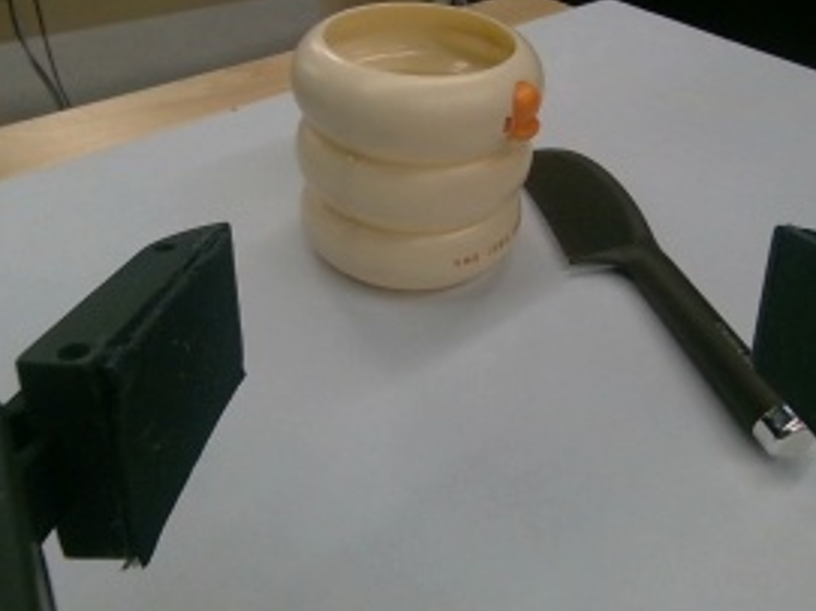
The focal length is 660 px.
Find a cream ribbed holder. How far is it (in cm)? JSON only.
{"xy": [420, 82], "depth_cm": 23.2}
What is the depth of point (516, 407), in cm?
24.6
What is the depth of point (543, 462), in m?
0.229
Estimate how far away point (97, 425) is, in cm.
6.6
